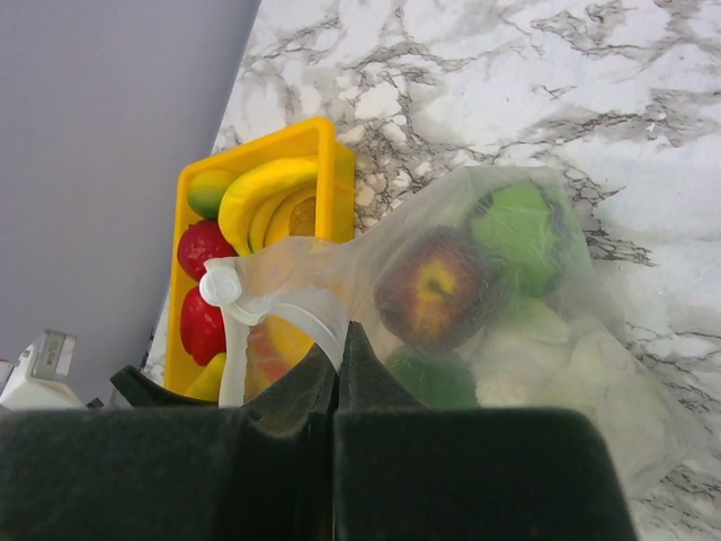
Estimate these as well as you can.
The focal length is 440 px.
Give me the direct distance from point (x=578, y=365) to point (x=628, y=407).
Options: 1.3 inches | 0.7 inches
1.3 inches
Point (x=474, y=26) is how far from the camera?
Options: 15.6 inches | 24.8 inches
15.6 inches
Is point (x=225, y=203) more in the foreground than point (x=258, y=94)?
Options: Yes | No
Yes
